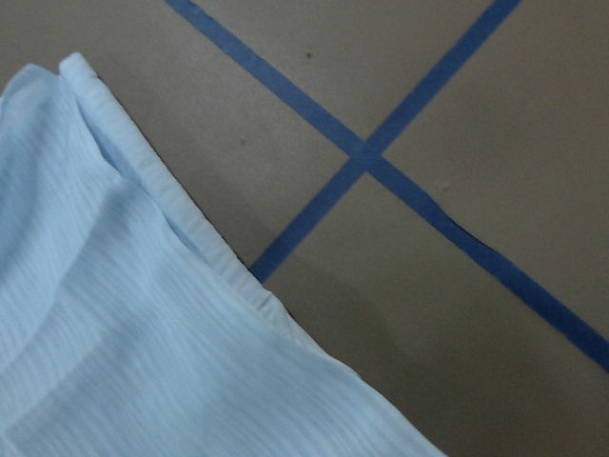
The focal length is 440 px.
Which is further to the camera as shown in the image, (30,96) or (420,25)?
(30,96)

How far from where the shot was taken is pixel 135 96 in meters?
0.24

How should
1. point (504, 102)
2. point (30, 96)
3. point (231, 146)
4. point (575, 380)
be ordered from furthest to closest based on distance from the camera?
1. point (30, 96)
2. point (231, 146)
3. point (504, 102)
4. point (575, 380)

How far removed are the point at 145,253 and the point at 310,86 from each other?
11.5cm

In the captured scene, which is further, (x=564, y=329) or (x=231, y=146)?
(x=231, y=146)

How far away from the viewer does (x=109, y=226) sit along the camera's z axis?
0.22 m

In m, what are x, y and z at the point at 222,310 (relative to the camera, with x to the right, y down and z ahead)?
(-0.036, 0.036, 0.191)

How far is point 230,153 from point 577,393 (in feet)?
0.61

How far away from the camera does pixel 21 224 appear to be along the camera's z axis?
233 mm

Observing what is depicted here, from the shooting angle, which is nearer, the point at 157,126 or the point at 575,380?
the point at 575,380

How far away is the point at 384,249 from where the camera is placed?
0.654 feet

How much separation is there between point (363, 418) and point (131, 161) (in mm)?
158

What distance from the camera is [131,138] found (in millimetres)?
215

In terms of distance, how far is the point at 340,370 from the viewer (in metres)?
0.18

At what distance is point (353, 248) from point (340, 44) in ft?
0.34

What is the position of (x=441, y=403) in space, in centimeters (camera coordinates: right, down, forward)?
(5.7, 7.4, 18.5)

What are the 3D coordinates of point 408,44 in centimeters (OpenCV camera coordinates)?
(5.0, -8.9, 21.3)

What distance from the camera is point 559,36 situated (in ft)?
0.66

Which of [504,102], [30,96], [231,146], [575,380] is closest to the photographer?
[575,380]

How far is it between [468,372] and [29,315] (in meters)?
0.21

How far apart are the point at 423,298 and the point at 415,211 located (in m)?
0.04

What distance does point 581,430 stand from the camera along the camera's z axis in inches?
6.85

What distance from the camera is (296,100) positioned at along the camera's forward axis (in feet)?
0.72
